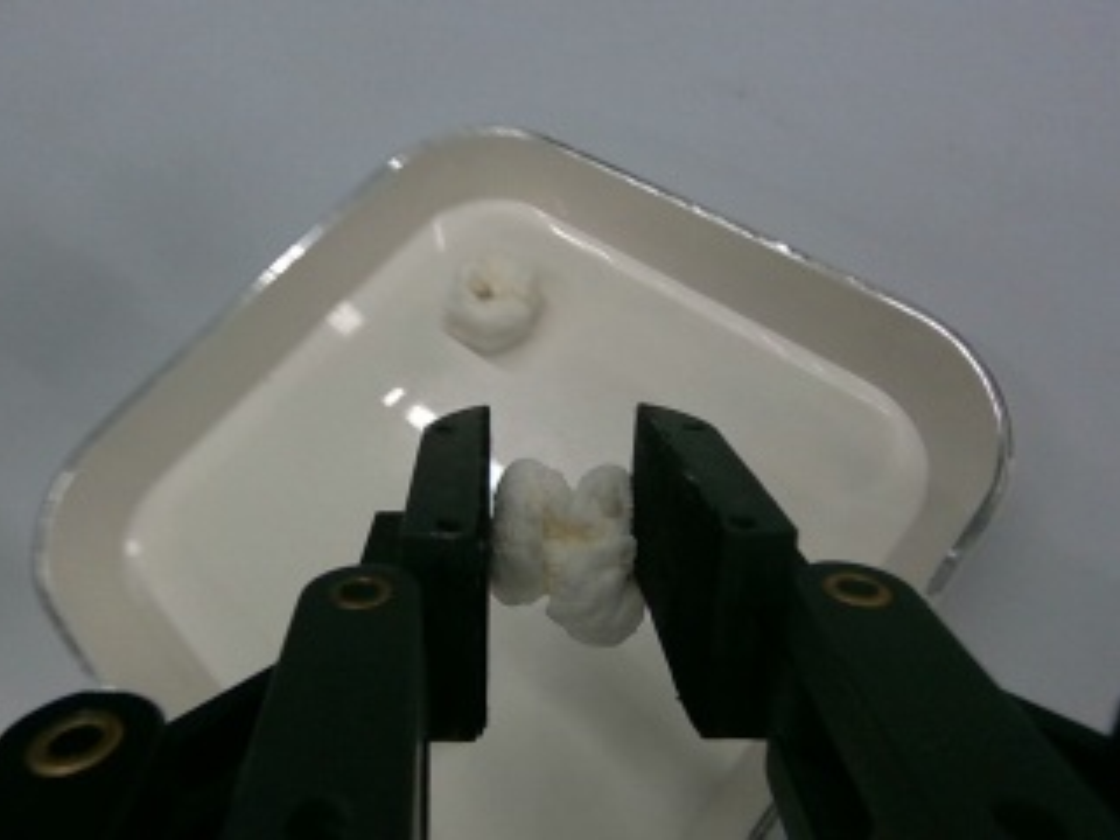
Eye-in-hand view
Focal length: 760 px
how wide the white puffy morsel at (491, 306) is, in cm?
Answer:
That'd be about 2.1 cm.
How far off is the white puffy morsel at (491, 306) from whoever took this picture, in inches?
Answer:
Looks like 6.6 in.
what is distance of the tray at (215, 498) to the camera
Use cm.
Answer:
About 17.4 cm.
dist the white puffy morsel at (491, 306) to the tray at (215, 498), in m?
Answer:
Looks like 0.077 m.
